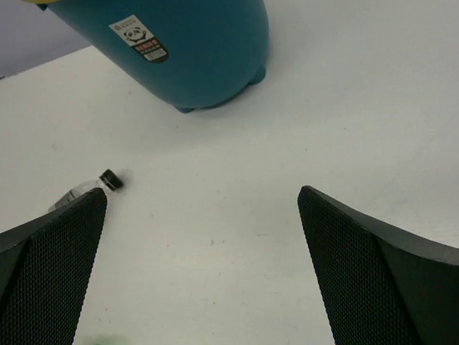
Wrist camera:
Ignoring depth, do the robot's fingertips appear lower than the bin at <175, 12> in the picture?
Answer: yes
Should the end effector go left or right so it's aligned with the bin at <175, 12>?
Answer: left
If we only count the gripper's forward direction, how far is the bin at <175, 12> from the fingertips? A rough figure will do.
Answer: ~0.21 m
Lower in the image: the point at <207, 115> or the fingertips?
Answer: the fingertips
